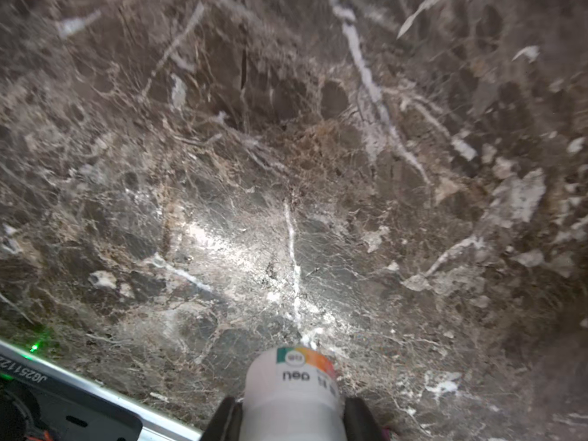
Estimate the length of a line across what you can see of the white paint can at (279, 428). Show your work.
Actual size ~ 2.7 cm
Edge pixels: (240, 428), (344, 428)
Apparent size = 344 - 240 = 104 px
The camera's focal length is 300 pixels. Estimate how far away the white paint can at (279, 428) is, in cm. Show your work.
Depth = focal length * actual size / apparent size = 300 * 2.7 / 104 = 7.8 cm
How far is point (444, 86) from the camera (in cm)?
15.7
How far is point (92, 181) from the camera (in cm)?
16.5
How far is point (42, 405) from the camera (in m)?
0.210
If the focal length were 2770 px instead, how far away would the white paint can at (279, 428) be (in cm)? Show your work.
Depth = focal length * actual size / apparent size = 2770 * 2.7 / 104 = 71.9 cm
